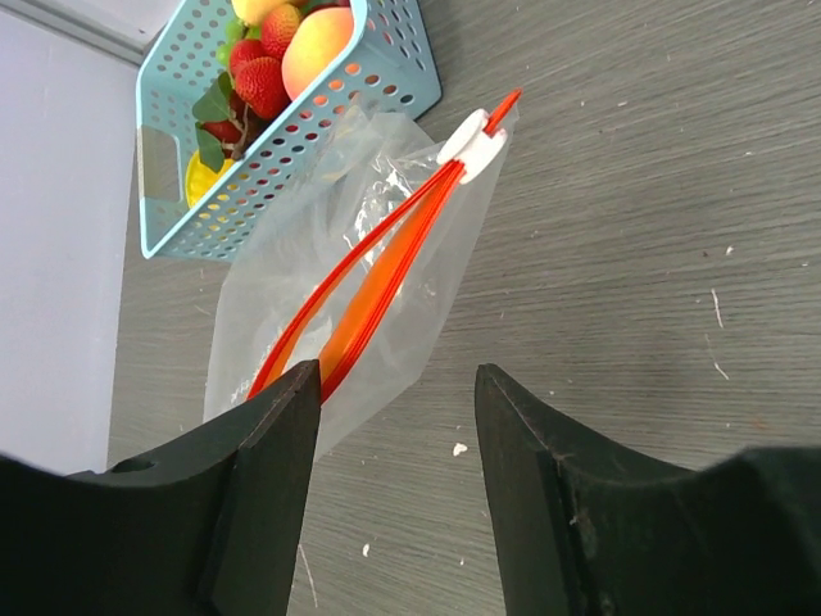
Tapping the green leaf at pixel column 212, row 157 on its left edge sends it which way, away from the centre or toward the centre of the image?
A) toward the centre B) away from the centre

A

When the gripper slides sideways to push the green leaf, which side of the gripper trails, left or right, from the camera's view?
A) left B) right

B

